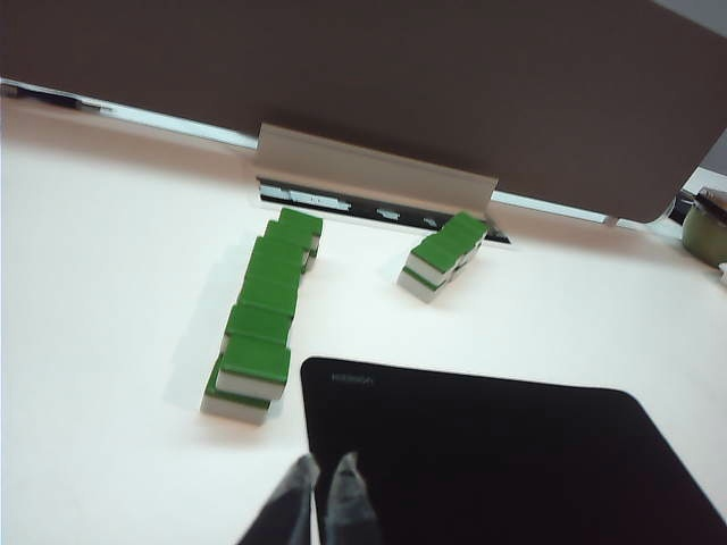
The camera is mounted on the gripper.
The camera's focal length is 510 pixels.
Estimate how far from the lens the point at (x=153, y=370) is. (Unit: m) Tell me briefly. The range from the camera to the point at (x=153, y=370) is 0.364 m.
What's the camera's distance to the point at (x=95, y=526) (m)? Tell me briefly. The point at (x=95, y=526) lies at roughly 0.273 m from the camera.
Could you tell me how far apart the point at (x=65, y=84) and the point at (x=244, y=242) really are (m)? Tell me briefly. The point at (x=244, y=242) lies at a distance from the point at (x=65, y=84) of about 0.294 m.
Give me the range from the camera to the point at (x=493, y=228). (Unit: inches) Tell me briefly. The point at (x=493, y=228) has a depth from the camera of 31.1 in.
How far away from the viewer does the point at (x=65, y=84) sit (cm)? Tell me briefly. From the lens, the point at (x=65, y=84) is about 59.1 cm away.
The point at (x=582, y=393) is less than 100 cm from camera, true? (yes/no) yes
